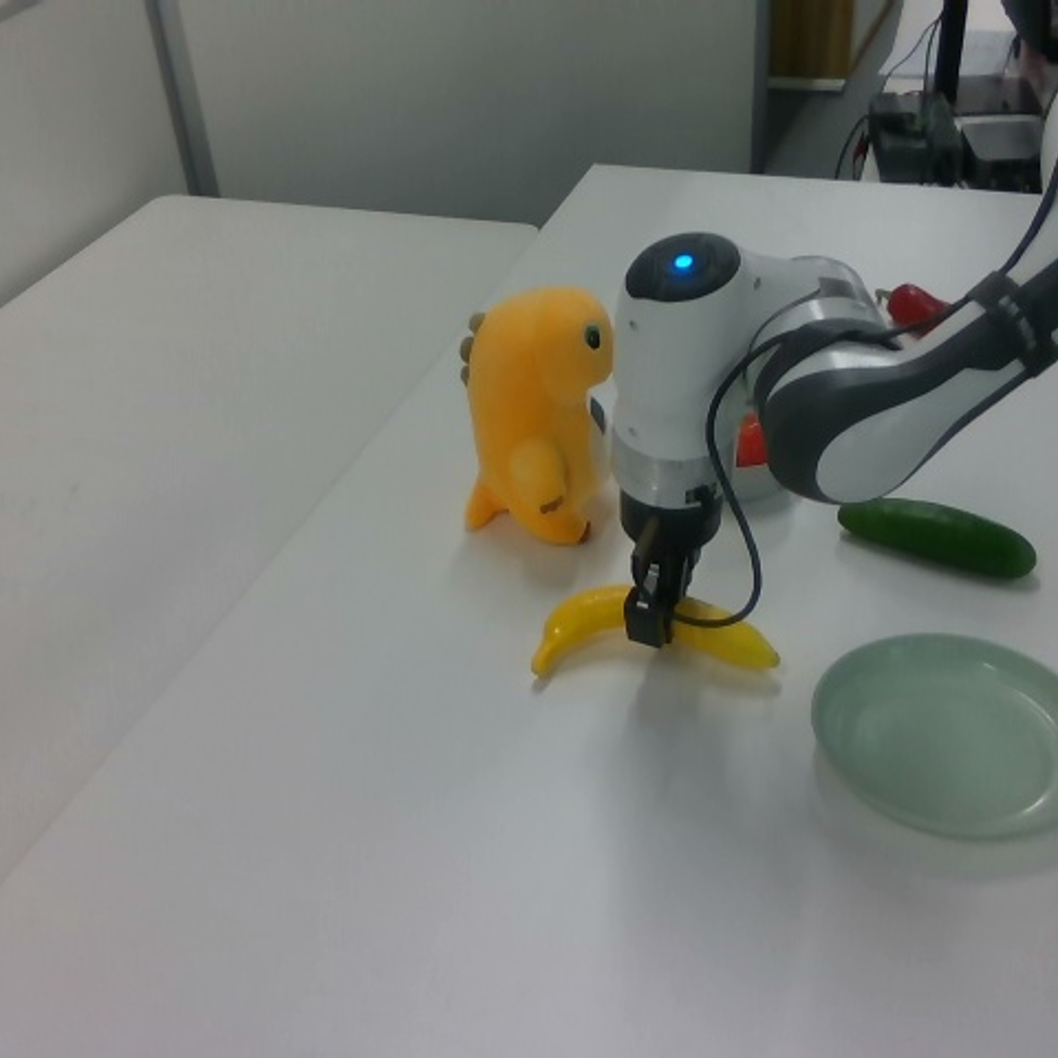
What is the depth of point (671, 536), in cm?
95.5
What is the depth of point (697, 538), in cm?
96.3
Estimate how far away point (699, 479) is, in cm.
90.8
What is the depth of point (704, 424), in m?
0.876
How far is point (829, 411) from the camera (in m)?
0.785
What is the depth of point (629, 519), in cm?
96.6
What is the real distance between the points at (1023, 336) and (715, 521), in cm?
26.8
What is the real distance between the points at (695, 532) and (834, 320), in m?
0.196
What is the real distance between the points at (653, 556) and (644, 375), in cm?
17.2
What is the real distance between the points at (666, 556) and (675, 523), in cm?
3.4
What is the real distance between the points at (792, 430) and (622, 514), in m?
0.202
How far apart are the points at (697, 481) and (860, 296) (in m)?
0.160
